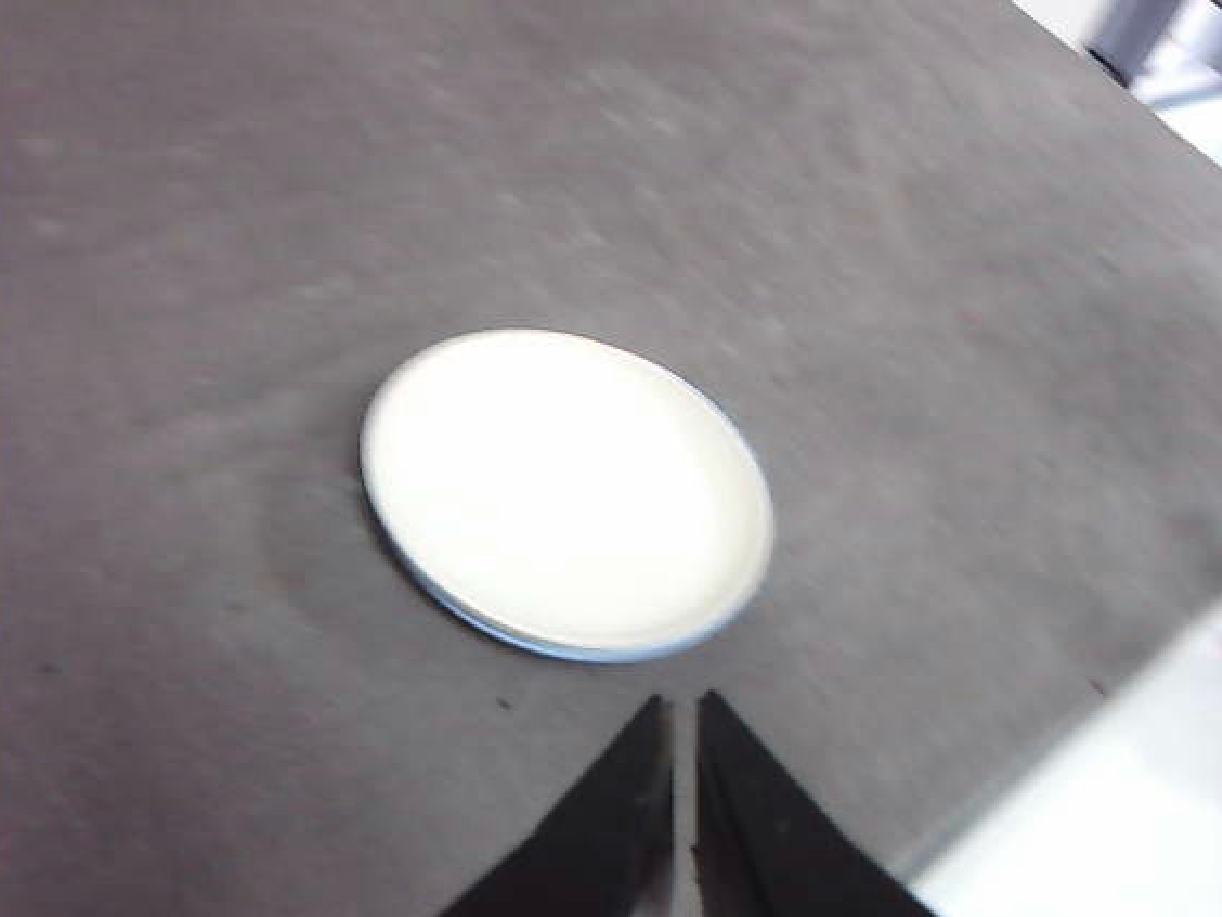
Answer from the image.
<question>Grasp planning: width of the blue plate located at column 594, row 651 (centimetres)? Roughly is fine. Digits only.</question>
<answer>21</answer>
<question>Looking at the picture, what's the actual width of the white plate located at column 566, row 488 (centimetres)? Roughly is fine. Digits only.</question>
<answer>21</answer>
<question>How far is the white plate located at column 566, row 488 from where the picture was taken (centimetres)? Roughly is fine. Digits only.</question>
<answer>52</answer>
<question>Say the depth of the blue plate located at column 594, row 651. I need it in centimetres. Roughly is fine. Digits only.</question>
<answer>45</answer>
